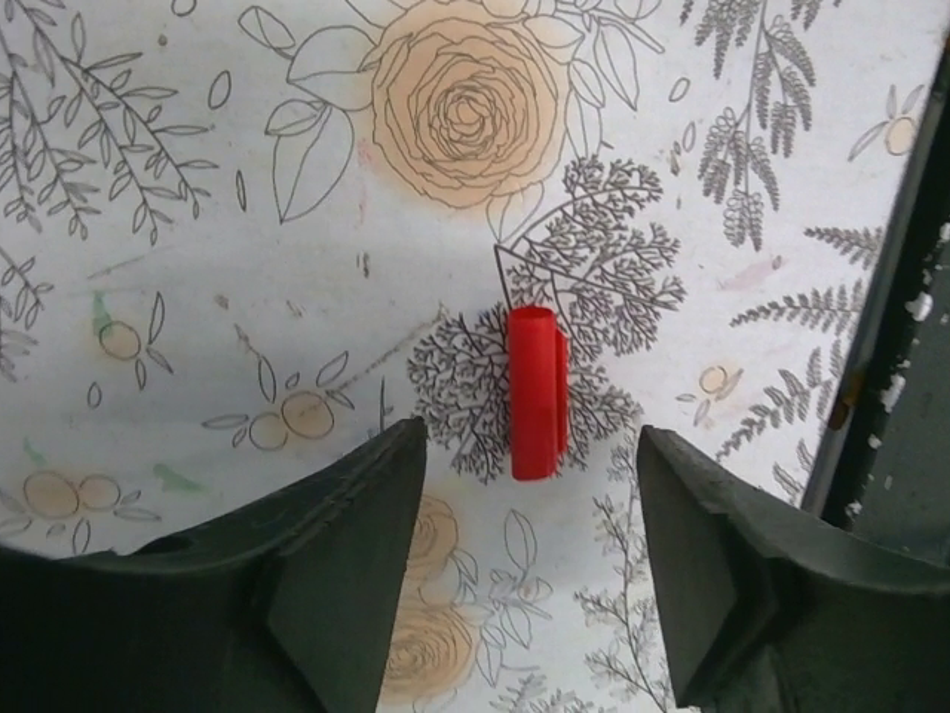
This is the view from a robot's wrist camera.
How far left or right of the fingertips is the red cap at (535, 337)?
right: 0.2 cm
Estimate how far from the lens the red cap is.
A. 14.4 cm B. 58.9 cm C. 119.3 cm D. 29.1 cm
A
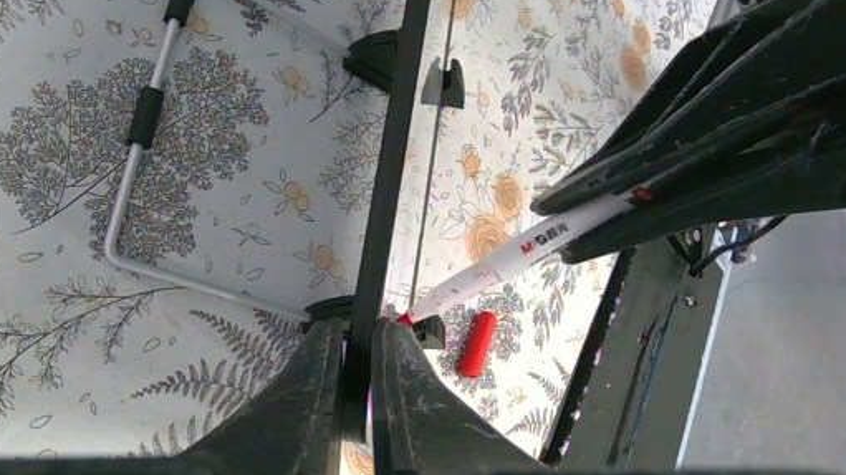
How far left or right of the fingertips is the white marker?
A. right: 5.0 cm B. left: 5.0 cm
A
Estimate how far from the lens the red cap at (482, 333) is.
A. 41.7 cm B. 24.0 cm
A
